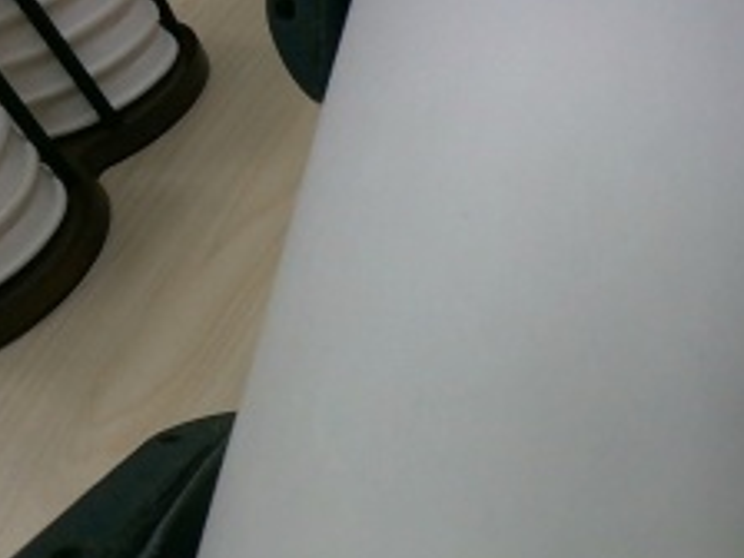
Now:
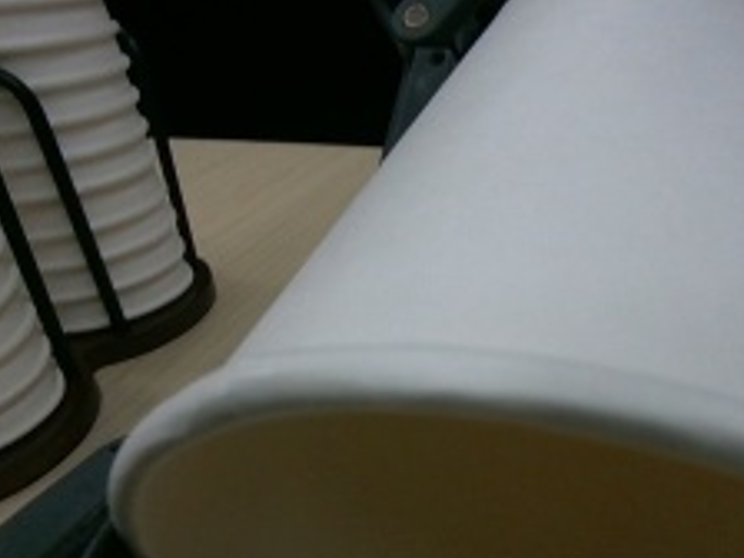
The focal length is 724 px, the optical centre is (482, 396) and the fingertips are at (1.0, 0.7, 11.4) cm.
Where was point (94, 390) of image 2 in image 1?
[100, 195]
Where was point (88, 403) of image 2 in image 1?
[95, 210]
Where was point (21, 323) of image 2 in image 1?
out of view
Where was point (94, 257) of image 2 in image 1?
[57, 41]
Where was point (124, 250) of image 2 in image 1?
[86, 26]
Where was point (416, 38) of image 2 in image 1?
out of view
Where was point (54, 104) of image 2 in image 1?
out of view
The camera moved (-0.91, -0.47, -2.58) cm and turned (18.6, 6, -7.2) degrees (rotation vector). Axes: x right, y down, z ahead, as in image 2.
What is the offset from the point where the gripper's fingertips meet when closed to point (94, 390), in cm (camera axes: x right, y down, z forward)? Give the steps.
Same point in image 1: (100, 195)
Lens distortion: small
Without the rotation = (100, 195) rotated by (-18.6, -6, 7.2) degrees = (33, 379)
Parallax in x = 33 − 94 = -61 px
Pixels from centre = 33 − 482 = -449 px
Depth = (focal length × move right − pixels from centre × move ahead) / parallax = (724 × (-0.91) − (-449) × (-2.58)) / (-61) = (-658.84 − 1158.42) / (-61) = -1817.26 / (-61) = 29.8 cm
Right of the camera = (x − centre x) × depth / focal length = (94 − 482) × 29.8 / 724 = -16.0 cm
Down from the camera = (y − centre y) × depth / focal length = (390 − 396) × 29.8 / 724 = -0.2 cm
Offset = (right, down, depth) − fingertips = (-16.0, -0.2, 29.8) − (1.0, 0.7, 11.4) = (-17.0, -0.9, 18.4) cm
Is that point where the fingertips would close? no
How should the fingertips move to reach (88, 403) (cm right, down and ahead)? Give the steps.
Same point in image 1: (95, 210)
Lens distortion: small
Without the rotation = (95, 210) rotated by (-18.6, -6, 7.2) degrees = (23, 392)
Parallax in x = 23 − 88 = -65 px
Pixels from centre = 23 − 482 = -459 px
Depth = (focal length × move right − pixels from centre × move ahead) / parallax = (724 × (-0.91) − (-459) × (-2.58)) / (-65) = (-658.84 − 1184.22) / (-65) = -1843.06 / (-65) = 28.4 cm
Right of the camera = (x − centre x) × depth / focal length = (88 − 482) × 28.4 / 724 = -15.5 cm
Down from the camera = (y − centre y) × depth / focal length = (403 − 396) × 28.4 / 724 = 0.3 cm
Offset = (right, down, depth) − fingertips = (-15.5, 0.3, 28.4) − (1.0, 0.7, 11.4) = (-16.5, -0.4, 17.0) cm
Is that point where the fingertips would close? no
